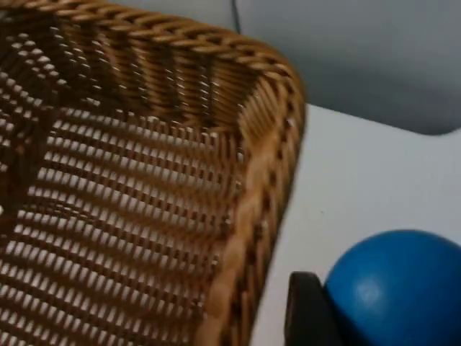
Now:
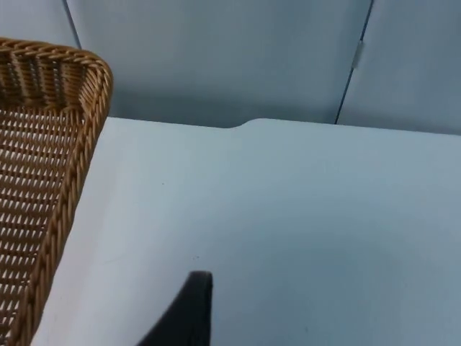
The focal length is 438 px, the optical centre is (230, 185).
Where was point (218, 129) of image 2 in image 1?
[410, 134]
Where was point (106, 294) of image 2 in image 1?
out of view
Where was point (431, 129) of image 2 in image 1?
out of view
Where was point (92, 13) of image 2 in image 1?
out of view
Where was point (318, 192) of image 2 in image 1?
out of view
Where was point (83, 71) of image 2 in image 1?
[252, 80]
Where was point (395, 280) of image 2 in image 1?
out of view
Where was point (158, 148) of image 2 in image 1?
[317, 151]
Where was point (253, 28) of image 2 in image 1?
out of view
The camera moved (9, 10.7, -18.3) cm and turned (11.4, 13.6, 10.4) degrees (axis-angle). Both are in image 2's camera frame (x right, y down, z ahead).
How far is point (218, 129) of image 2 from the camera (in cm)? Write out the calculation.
Match in image 1: (410, 134)
Lens distortion: small
Corrected for the turn = (410, 134) rotated by (-11.4, -13.6, -10.4) degrees = (293, 201)
Parallax in x = 293 − 218 = 75 px
Pixels from centre = 293 − 230 = 63 px
Depth = (focal length × move right − pixels from centre × move ahead) ÷ parallax = (438 × 9 − 63 × (-18.3)) ÷ 75 = (3942 − (-1152.9)) ÷ 75 = 5094.9 ÷ 75 = 67.9 cm
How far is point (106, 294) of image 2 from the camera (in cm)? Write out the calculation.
Match in image 1: out of view, so can't triangulate
Estimated depth ≈ 52.5 cm
